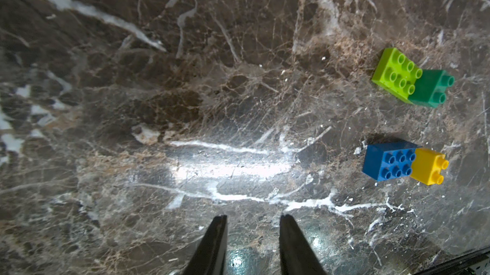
Query: Scanning the photo from top to bottom, which of the lime brick near (396, 73) or the yellow brick near (427, 165) would you reach last?
Result: the yellow brick
Query: Would pushing the blue brick near (389, 161) toward the gripper mean moving it rightward in the camera's view?
Result: no
Query: Measuring distance in pixels from the image's bottom edge, which of the yellow brick near (427, 165) or the lime brick near (396, 73) is farther?
Result: the lime brick
Query: For the yellow brick near (427, 165) to switch to the other side of the gripper, must it move right or left in the camera's view?
Result: left
Query: If the left and right halves of the photo were swapped, would the dark-green brick near (430, 88) end up in the left half?
Result: yes
